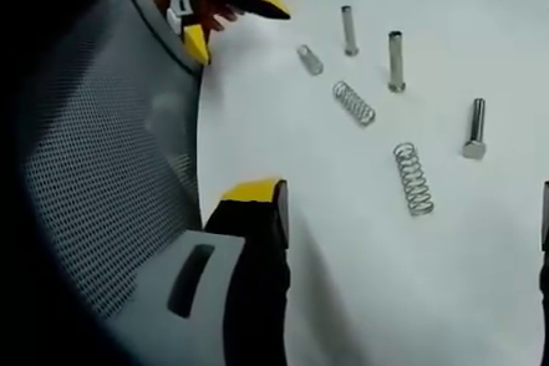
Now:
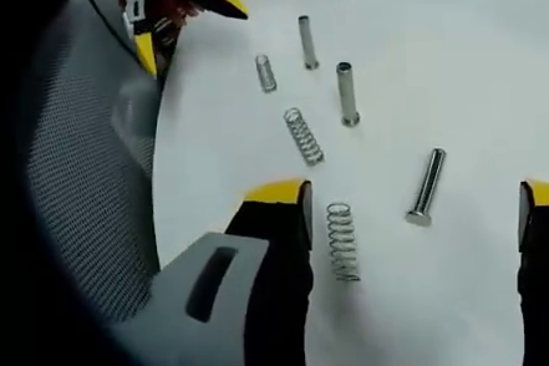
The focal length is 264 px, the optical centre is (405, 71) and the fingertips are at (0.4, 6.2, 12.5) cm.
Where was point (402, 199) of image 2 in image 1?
[455, 141]
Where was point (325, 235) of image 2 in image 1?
[392, 176]
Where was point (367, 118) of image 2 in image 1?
[410, 86]
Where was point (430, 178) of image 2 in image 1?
[476, 119]
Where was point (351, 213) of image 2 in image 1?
[416, 153]
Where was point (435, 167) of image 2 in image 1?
[480, 109]
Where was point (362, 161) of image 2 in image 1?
[413, 116]
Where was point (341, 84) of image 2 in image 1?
[392, 47]
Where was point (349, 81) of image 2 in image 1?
[398, 47]
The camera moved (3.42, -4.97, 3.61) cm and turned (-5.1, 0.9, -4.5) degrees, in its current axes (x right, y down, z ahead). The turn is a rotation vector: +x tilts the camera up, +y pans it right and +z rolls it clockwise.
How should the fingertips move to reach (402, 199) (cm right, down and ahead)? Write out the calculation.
In image 1: (455, 141)
Lens distortion: too large to triangulate
Depth ≈ 16.7 cm
Right of the camera ≈ -0.2 cm
Down from the camera ≈ 8.9 cm
From the fingertips = (right, down, depth) − fingertips = (-0.2, 8.9, 16.7) − (0.4, 6.2, 12.5) = (-0.6, 2.7, 4.2) cm
If I closed now, would that point be between the fingertips? no
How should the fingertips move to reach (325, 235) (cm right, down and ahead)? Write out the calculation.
In image 1: (392, 176)
Lens distortion: too large to triangulate
Depth ≈ 14.1 cm
Right of the camera ≈ -5.2 cm
Down from the camera ≈ 10.7 cm
From the fingertips = (right, down, depth) − fingertips = (-5.2, 10.7, 14.1) − (0.4, 6.2, 12.5) = (-5.6, 4.5, 1.6) cm
If I closed now, would that point be between the fingertips? no
